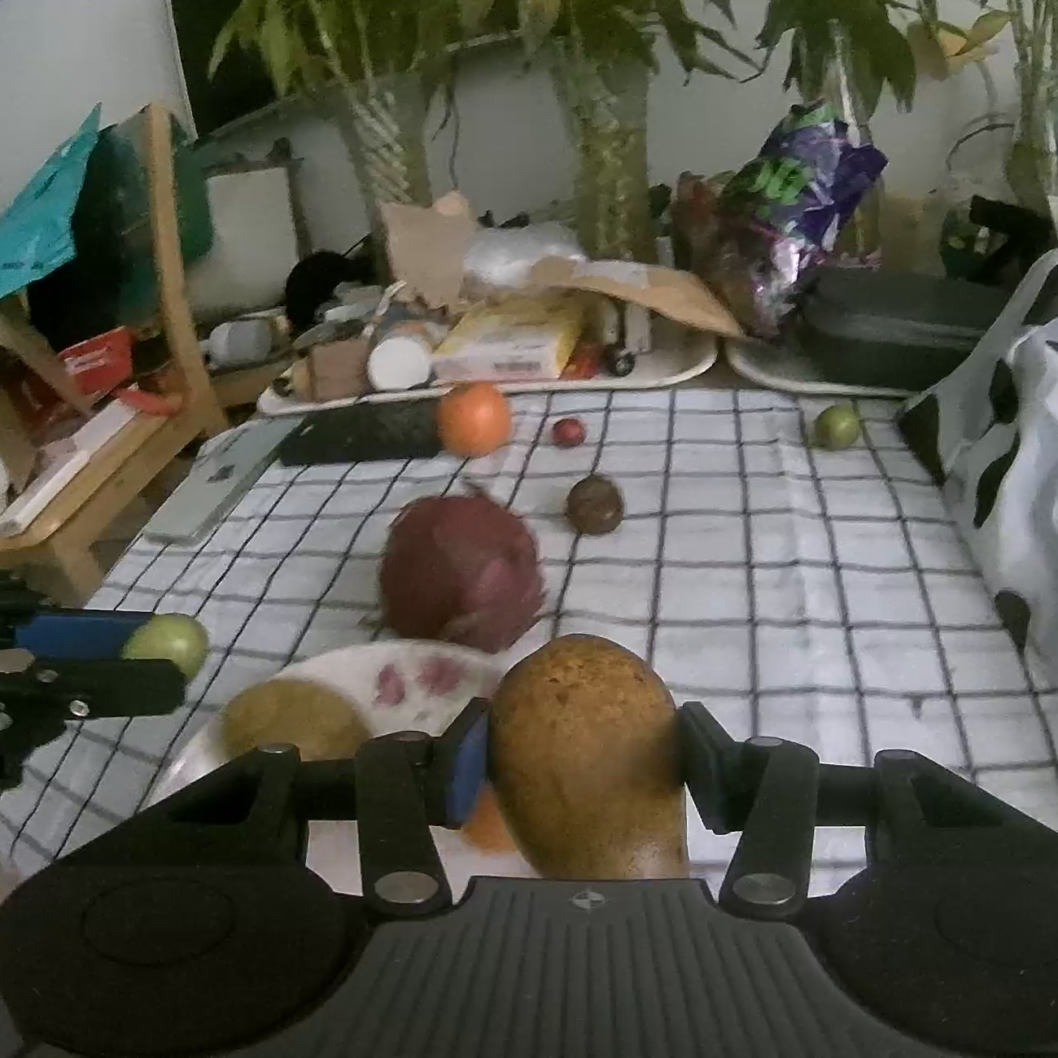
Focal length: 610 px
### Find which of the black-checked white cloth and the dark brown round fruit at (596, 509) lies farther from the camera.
The dark brown round fruit

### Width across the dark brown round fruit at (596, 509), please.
0.031 m

